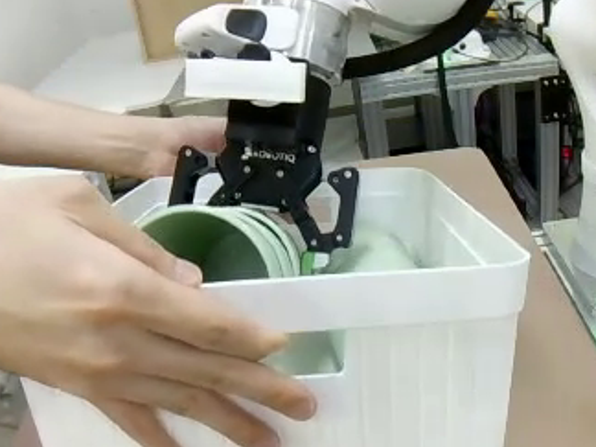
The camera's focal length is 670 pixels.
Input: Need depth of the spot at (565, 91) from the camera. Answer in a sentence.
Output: The camera is 194.0 cm from the spot at (565, 91).
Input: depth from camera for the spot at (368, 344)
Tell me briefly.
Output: Roughly 28.4 cm.
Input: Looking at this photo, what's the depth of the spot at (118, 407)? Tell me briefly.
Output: About 25.7 cm.
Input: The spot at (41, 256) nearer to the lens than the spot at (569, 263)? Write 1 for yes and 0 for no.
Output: 1
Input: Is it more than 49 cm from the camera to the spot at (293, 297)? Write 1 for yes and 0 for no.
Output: 0
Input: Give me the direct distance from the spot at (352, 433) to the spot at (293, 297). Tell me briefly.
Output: About 7.7 cm apart.
